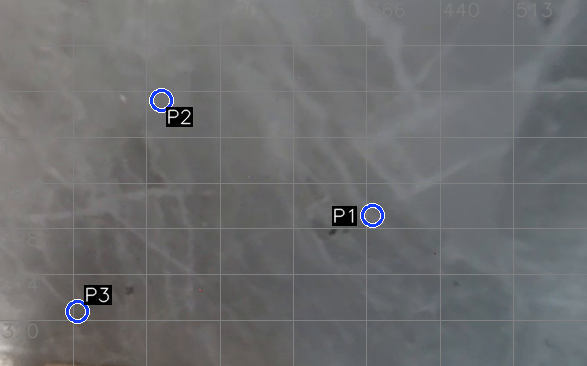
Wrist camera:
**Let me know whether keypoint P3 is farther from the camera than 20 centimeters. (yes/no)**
No.

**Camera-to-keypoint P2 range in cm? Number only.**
8.9

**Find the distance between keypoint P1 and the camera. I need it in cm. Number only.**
10.1

